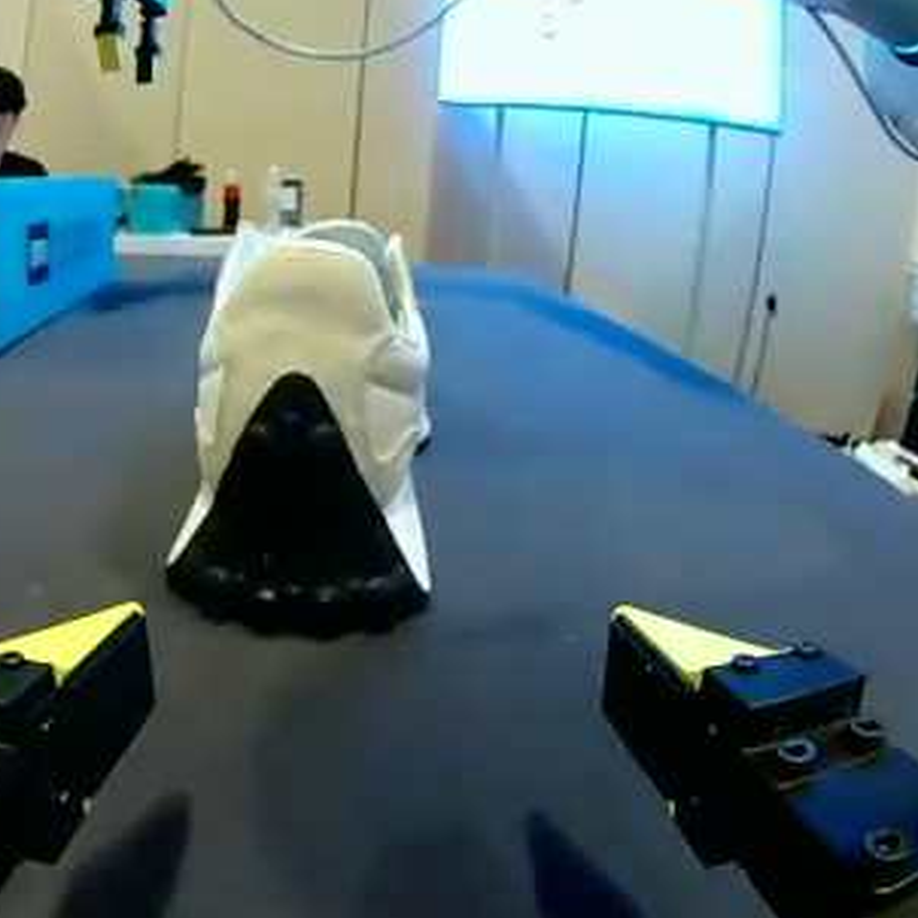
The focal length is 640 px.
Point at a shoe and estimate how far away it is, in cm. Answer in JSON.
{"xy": [305, 524], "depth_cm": 19.1}
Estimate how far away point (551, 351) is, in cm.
60.7
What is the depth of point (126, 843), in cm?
11.1
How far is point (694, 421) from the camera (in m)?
0.437
